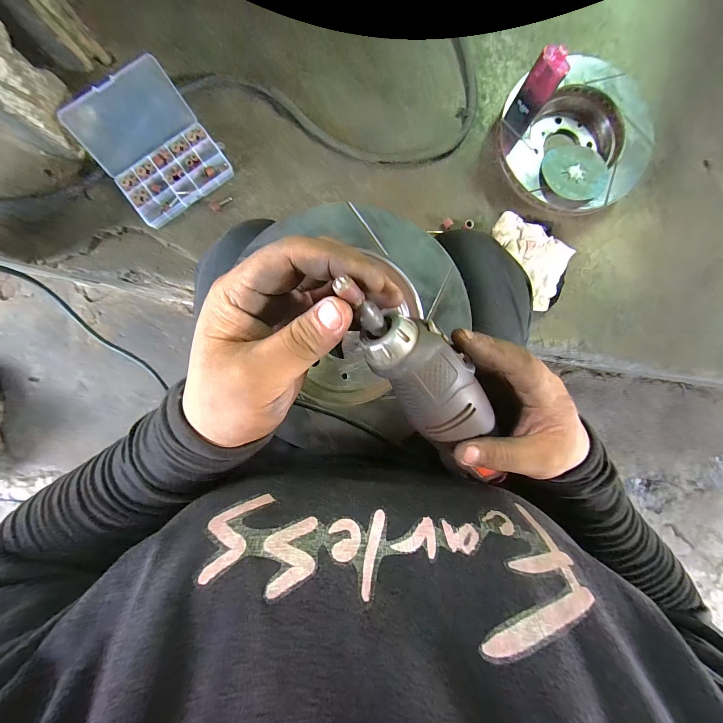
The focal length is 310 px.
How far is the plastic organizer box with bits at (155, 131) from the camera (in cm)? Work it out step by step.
Opposite edges: (101, 82), (191, 206)
True span ~ 25.3 cm
Span in the image = sqrt((191 - 101)**2 + (206 - 82)**2) = 153 px
Depth = focal length * true span / span in the image = 310 * 25.3 / 153 = 51.3 cm
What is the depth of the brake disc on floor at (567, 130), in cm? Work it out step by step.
Opposite edges: (561, 45), (561, 212)
True span ~ 28.9 cm
Span in the image = 212 - 45 = 167 px
Depth = focal length * true span / span in the image = 310 * 28.9 / 167 = 53.6 cm
